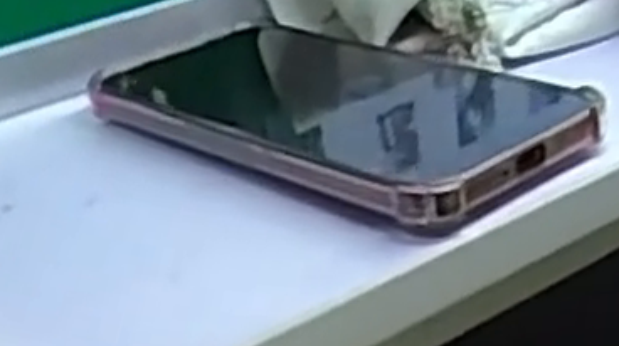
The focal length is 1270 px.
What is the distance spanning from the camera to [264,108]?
0.520 meters

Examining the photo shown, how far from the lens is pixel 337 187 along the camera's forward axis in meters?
0.339

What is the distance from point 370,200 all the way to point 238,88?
0.182 m

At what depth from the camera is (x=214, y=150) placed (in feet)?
1.257

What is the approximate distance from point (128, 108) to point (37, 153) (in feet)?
0.105

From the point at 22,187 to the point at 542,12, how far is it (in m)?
0.188

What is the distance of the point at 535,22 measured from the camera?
0.443 meters

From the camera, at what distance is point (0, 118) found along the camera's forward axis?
44.8 cm

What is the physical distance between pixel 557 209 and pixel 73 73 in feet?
0.658

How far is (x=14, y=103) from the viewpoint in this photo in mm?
452

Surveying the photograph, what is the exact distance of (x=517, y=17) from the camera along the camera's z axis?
17.33 inches

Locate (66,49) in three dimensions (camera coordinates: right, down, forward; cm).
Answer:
(-8.7, -4.4, 46.2)

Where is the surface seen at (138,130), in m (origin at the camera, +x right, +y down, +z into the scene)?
(-0.055, -0.014, 0.412)

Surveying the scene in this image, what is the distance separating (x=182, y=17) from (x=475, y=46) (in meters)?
0.117

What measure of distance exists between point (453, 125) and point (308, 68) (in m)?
0.106

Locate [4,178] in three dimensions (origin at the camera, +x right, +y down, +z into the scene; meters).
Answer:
(-0.093, 0.002, 0.396)

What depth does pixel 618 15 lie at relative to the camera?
1.497 feet

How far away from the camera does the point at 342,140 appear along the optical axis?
57.2 centimetres
